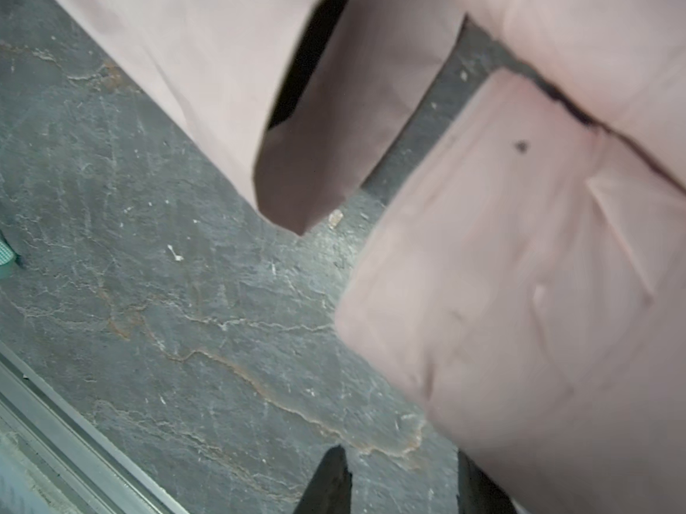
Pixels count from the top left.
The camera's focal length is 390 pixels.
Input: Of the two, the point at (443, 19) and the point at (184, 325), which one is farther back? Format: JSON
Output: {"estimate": "point at (184, 325)"}
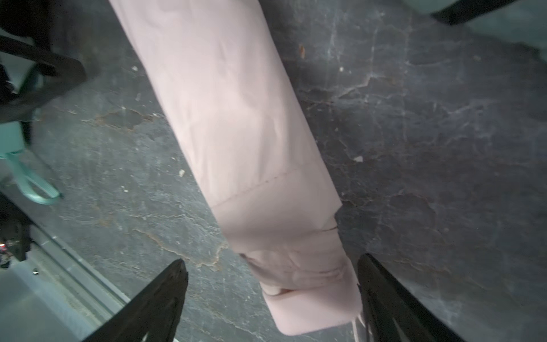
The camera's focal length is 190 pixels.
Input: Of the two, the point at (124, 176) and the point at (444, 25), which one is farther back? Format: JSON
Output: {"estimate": "point at (124, 176)"}
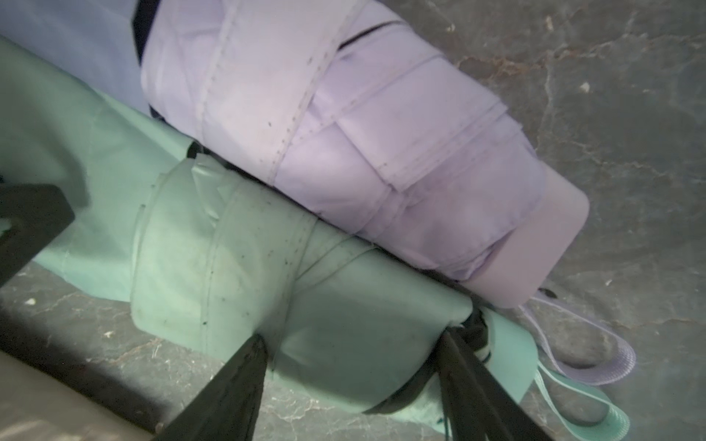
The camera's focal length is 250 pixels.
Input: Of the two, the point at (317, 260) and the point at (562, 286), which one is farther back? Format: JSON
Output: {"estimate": "point at (562, 286)"}
